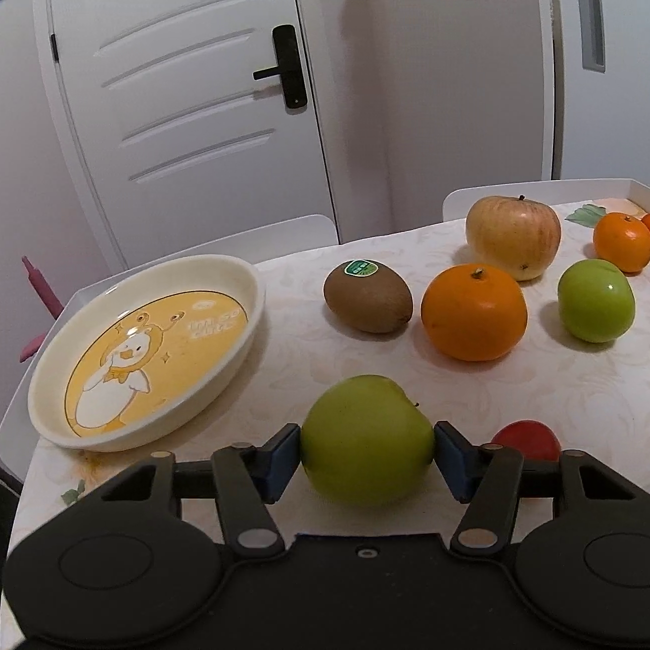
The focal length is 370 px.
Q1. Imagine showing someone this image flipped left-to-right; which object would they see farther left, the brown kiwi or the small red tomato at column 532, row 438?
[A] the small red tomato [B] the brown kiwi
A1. [A] the small red tomato

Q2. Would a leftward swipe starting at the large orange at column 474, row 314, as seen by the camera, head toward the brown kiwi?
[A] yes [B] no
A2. [A] yes

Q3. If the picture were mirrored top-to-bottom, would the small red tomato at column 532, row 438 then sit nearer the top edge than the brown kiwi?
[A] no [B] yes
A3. [B] yes

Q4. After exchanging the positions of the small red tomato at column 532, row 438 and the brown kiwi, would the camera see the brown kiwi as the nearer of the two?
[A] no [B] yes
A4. [B] yes

